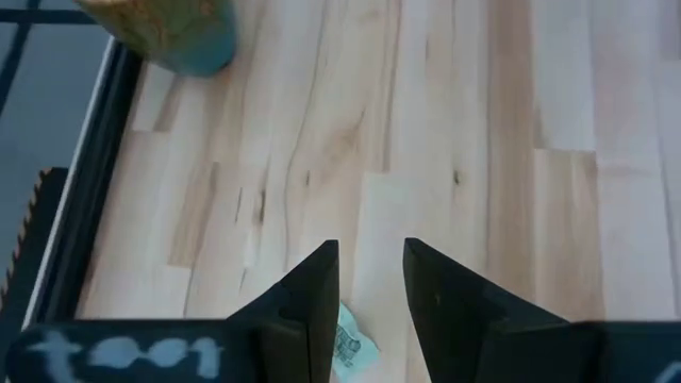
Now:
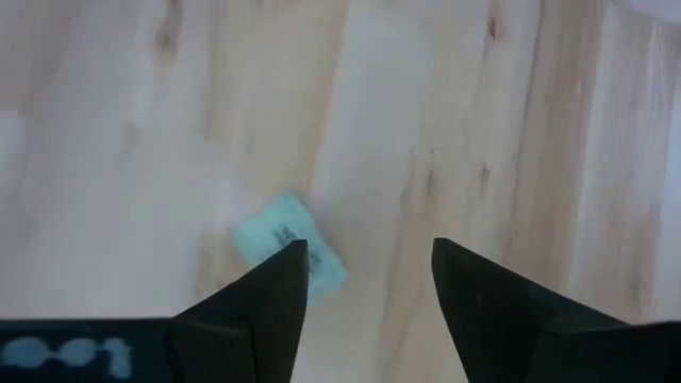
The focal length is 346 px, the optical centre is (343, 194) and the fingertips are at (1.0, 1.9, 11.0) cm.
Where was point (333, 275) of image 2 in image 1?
[371, 355]
